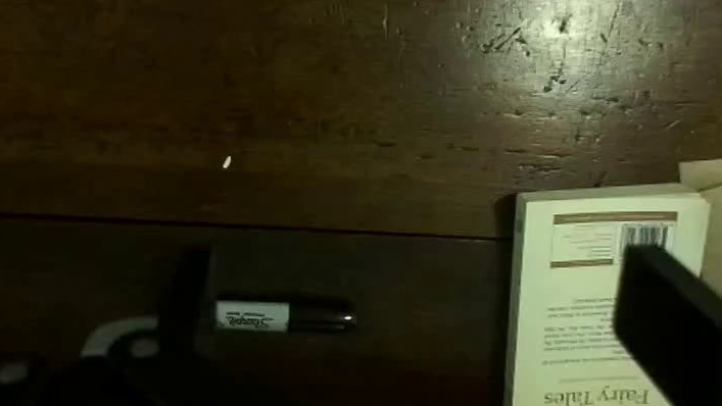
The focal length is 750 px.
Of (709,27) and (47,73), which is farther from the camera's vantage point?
(709,27)

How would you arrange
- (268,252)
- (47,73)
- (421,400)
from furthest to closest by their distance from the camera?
(421,400) > (268,252) > (47,73)

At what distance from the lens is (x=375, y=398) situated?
57.8 centimetres

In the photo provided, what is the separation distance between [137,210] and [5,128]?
0.10m

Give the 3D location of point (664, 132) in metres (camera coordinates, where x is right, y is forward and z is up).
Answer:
(0.218, 0.570, 0.052)

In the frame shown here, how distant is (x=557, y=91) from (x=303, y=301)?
0.23 metres

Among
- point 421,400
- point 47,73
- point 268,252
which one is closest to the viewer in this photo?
point 47,73

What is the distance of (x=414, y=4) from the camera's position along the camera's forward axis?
51.1 cm

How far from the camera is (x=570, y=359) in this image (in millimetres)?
579

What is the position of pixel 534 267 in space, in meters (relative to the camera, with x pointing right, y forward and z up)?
(0.123, 0.558, -0.046)

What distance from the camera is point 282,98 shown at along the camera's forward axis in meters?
0.51

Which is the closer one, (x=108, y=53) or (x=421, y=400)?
(x=108, y=53)

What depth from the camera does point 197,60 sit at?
49.3 centimetres

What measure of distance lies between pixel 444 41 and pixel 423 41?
0.59 inches

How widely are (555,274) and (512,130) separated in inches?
4.32

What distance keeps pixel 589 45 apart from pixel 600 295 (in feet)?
0.59

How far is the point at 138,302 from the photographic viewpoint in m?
0.52

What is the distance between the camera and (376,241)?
546 mm

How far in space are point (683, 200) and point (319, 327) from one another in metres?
0.28

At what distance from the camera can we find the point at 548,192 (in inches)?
22.08

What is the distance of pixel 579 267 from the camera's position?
0.56 m

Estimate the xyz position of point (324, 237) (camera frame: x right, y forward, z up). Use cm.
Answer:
(-2.7, 53.8, -2.4)

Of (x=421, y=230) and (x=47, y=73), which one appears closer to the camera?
(x=47, y=73)
